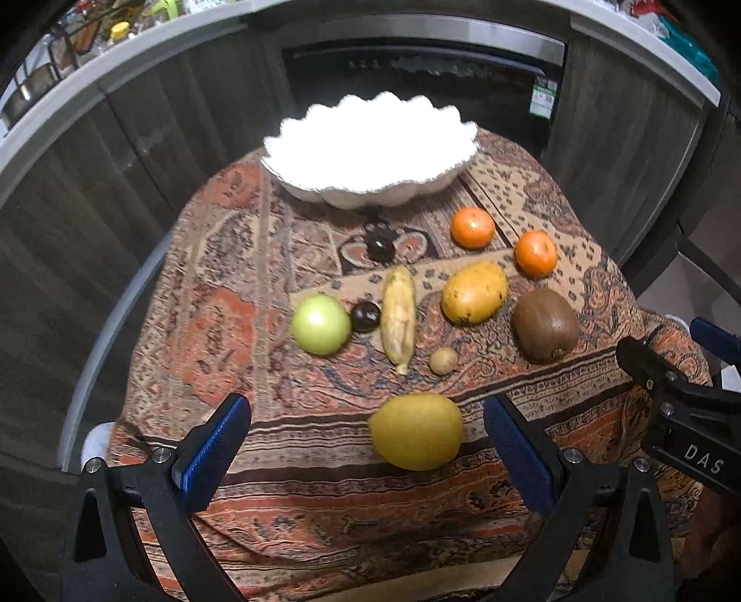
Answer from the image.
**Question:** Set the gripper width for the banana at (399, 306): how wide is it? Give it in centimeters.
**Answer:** about 2.8 cm

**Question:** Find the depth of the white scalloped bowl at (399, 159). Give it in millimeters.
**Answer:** about 282 mm

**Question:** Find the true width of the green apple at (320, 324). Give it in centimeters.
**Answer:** about 4.6 cm

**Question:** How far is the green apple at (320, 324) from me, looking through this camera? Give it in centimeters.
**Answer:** about 21.6 cm

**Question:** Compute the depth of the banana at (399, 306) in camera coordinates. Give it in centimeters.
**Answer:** about 23.1 cm

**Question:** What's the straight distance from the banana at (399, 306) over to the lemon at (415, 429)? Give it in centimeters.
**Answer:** about 10.3 cm

